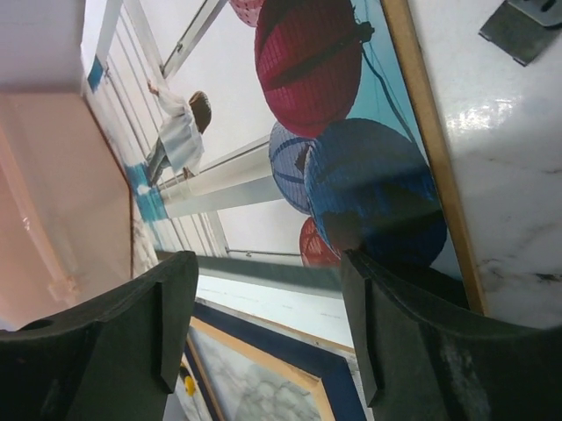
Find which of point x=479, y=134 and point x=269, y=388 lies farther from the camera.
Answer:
Point x=269, y=388
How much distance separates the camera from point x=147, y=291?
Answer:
96 millimeters
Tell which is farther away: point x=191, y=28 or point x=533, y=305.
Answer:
Point x=191, y=28
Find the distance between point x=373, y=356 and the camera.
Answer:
101 millimeters
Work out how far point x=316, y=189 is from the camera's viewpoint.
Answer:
158 millimeters
